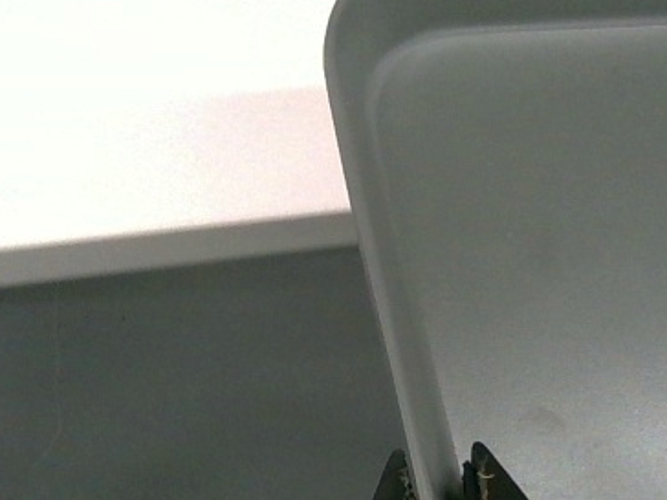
Say which is more distant from the camera: the spot at (x=416, y=314) or the spot at (x=103, y=158). Reply in plain English.
Answer: Seen from the camera, of the spot at (x=416, y=314) and the spot at (x=103, y=158) the further one is the spot at (x=103, y=158).
If you measured from the camera, would the spot at (x=462, y=218) or the spot at (x=578, y=499) be closer? Reply in plain English.
Answer: Checking the spot at (x=462, y=218) against the spot at (x=578, y=499), the one with less depth is the spot at (x=578, y=499).
Please determine how far apart the spot at (x=578, y=499) and the spot at (x=416, y=314) are. Reply in plain English.
Answer: In the real scene, the spot at (x=578, y=499) and the spot at (x=416, y=314) are separated by 0.036 metres, point to point.
Need the closer of the spot at (x=457, y=86) and the spot at (x=246, y=196) to the camera. Reply in plain English.
Answer: In the comparison between the spot at (x=457, y=86) and the spot at (x=246, y=196), the closer to the camera is the spot at (x=457, y=86).
